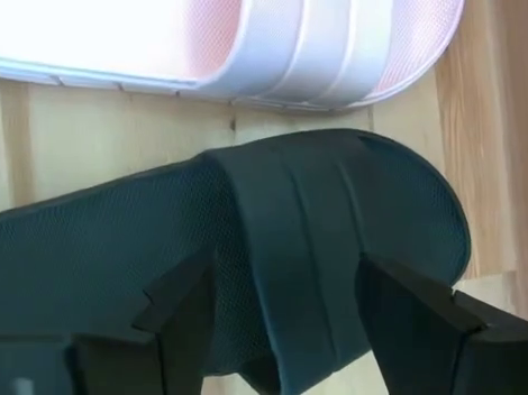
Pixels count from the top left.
- A vertical partition drawn in the image halfway between the black slide seen at column 293, row 200 and the textured footbed seen at column 39, row 269 splits the picture in two. Which part holds the textured footbed seen at column 39, row 269: right or left?
- left
- After mirroring the image horizontally, which of the two has the smaller x coordinate, the textured footbed seen at column 39, row 269 or the black slide seen at column 293, row 200?
- the black slide
